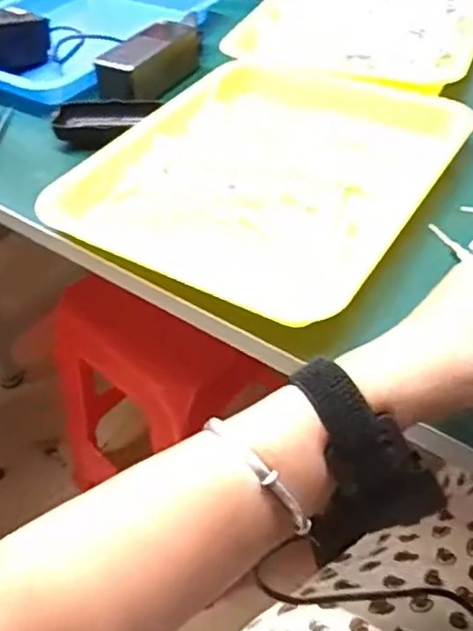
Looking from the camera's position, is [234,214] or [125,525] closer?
[125,525]

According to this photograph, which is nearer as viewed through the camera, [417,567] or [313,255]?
[313,255]

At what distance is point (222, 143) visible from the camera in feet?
1.86

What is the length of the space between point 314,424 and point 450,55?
1.763ft

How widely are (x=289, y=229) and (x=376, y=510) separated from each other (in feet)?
0.78

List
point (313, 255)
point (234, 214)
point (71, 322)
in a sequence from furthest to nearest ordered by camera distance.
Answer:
1. point (71, 322)
2. point (234, 214)
3. point (313, 255)

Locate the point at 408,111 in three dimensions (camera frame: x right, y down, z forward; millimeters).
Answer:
(157, -187, 578)

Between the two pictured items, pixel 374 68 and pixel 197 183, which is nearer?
pixel 197 183

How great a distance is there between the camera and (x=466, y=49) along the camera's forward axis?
663 mm

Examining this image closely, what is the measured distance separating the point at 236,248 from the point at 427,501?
234 millimetres

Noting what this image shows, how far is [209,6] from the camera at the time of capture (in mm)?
806

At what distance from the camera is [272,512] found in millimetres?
273

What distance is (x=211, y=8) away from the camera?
2.663 ft

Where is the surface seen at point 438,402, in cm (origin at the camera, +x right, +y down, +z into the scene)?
(9.2, 4.0, 28.9)

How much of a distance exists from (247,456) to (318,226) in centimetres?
26.2

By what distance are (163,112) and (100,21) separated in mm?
357

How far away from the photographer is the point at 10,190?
1.870 ft

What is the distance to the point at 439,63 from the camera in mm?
659

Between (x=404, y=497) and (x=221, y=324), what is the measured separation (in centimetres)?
18.1

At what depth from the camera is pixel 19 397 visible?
1.33 metres

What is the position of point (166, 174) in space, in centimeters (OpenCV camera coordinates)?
(-6.2, -12.4, 54.0)

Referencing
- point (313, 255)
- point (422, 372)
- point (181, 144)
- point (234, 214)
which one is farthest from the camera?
point (181, 144)

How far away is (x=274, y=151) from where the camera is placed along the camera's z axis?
560 mm
